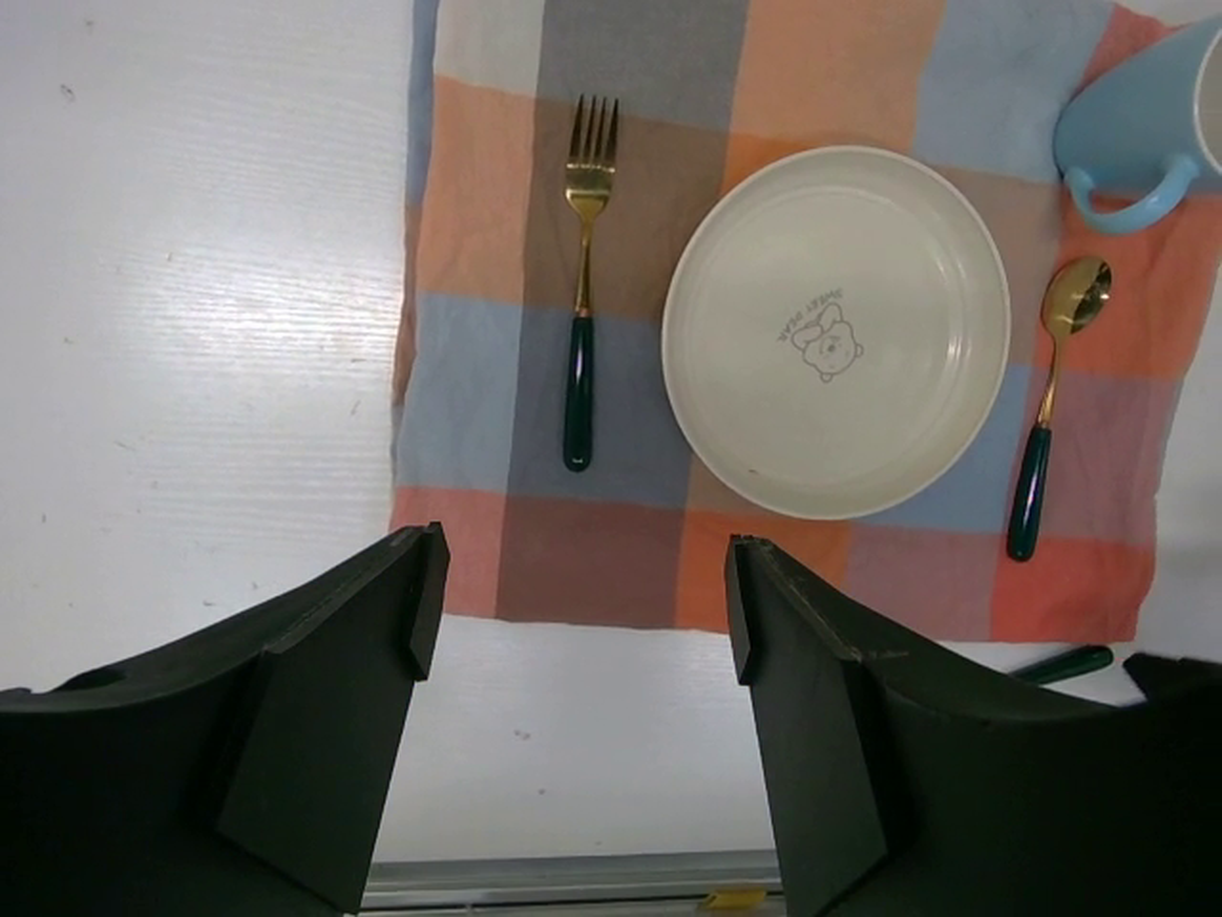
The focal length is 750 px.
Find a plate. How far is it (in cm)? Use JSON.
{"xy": [837, 319], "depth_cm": 41.9}
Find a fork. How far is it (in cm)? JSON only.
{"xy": [596, 125], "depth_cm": 37.5}
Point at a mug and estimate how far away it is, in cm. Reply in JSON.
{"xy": [1138, 134], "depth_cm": 36.1}
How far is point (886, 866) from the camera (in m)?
0.071
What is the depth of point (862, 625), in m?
0.096
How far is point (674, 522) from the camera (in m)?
0.430
